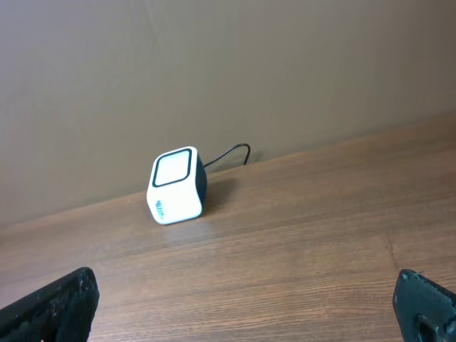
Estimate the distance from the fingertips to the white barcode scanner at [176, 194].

The white barcode scanner at [176, 194] lies roughly 42.2 cm from the fingertips.

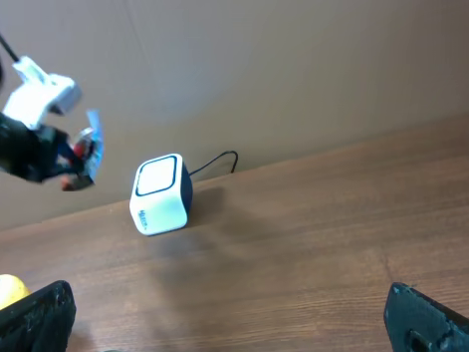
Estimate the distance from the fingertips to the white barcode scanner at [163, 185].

The white barcode scanner at [163, 185] lies roughly 43.7 cm from the fingertips.

